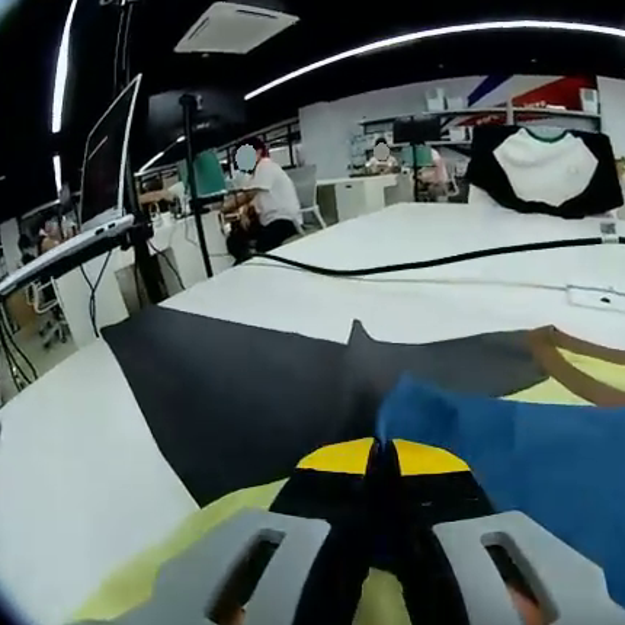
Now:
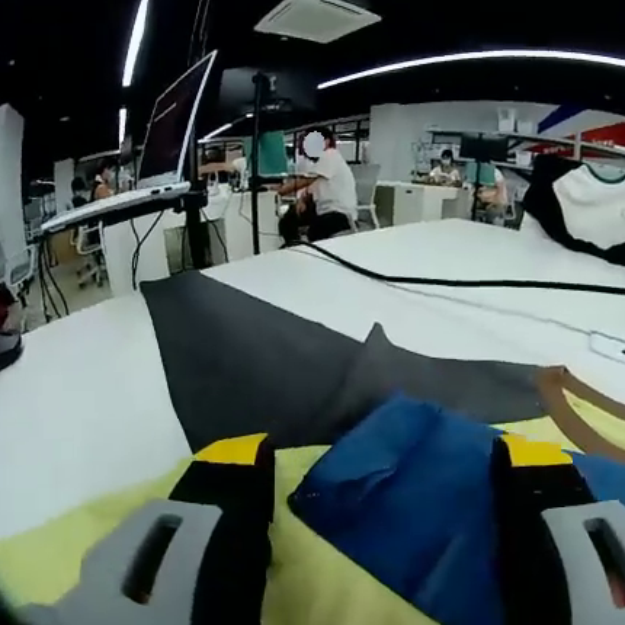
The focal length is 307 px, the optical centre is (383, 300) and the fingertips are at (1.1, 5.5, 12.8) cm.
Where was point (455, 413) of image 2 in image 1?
[461, 395]
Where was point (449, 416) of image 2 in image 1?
[457, 399]
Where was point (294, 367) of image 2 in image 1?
[280, 383]
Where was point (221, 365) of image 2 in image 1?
[202, 398]
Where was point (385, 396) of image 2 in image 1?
[383, 392]
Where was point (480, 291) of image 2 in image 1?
[446, 268]
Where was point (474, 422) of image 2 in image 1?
[484, 399]
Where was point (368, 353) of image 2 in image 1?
[354, 354]
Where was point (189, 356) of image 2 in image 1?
[167, 396]
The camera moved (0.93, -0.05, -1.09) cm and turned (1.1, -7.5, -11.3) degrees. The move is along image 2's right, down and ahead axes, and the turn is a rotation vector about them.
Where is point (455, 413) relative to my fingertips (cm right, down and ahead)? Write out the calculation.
Match in image 1: (461, 395)
Lens distortion: too large to triangulate
Estimated depth ≈ 15.4 cm
Right of the camera ≈ 3.9 cm
Down from the camera ≈ 6.1 cm
From the fingertips = (right, down, depth) - fingertips = (3.9, 6.1, 15.4) - (1.1, 5.5, 12.8) = (2.8, 0.6, 2.6) cm
Would closing now pinch that exact spot? no
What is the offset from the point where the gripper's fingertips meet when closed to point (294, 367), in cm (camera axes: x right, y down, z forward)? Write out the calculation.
Match in image 1: (280, 383)
Lens distortion: too large to triangulate
Estimated depth ≈ 19.5 cm
Right of the camera ≈ -6.0 cm
Down from the camera ≈ 4.4 cm
From the fingertips = (right, down, depth) - fingertips = (-6.0, 4.4, 19.5) - (1.1, 5.5, 12.8) = (-7.1, -1.1, 6.7) cm
Would closing now pinch that exact spot? no
